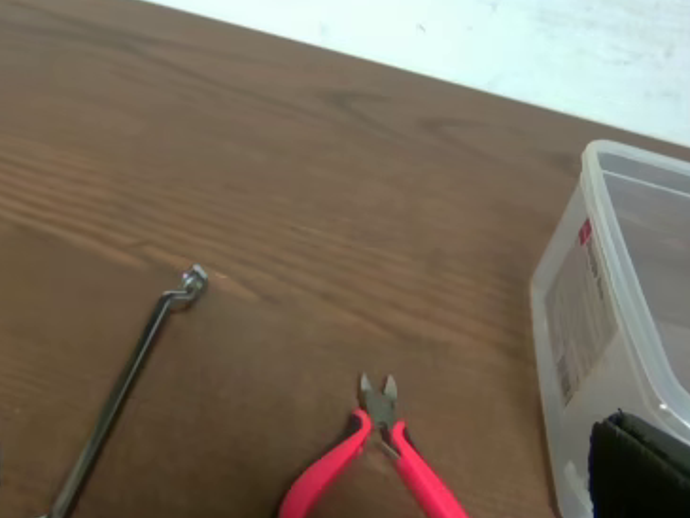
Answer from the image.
- Would moving the gripper 330 millimetres in its pointing direction leave it still before the metal wrench at pixel 174,299?
- No
- Estimate how far the metal wrench at pixel 174,299 sits to the left or right of the gripper tips.
- Left 61 millimetres
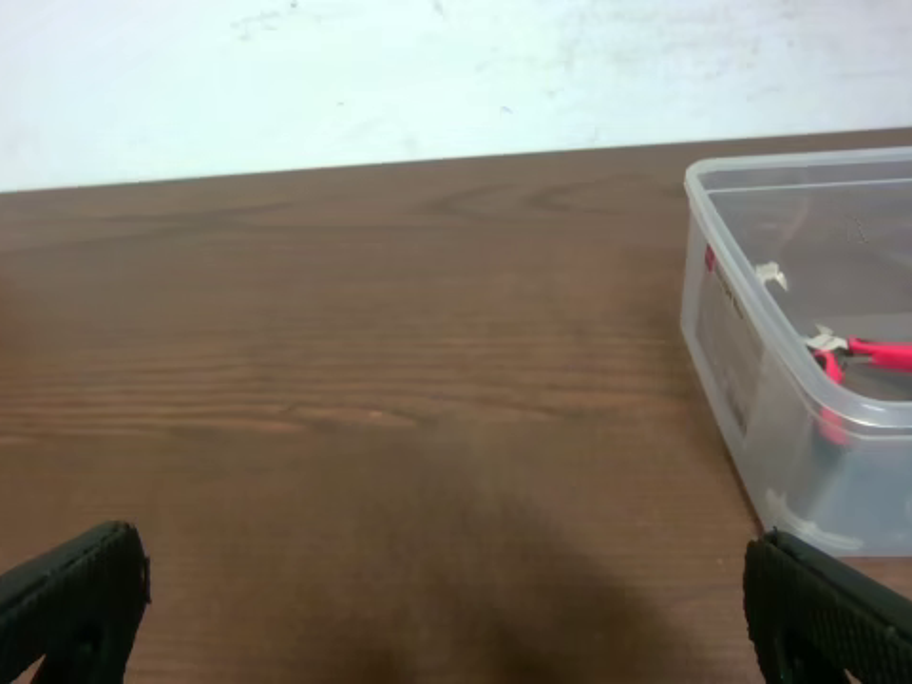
- Would moving the gripper 140 millimetres in its pointing direction leave it still before the container at pixel 867,244?
- Yes
- Estimate how far the container at pixel 867,244 sits to the left or right of the gripper tips.
- Right 233 millimetres
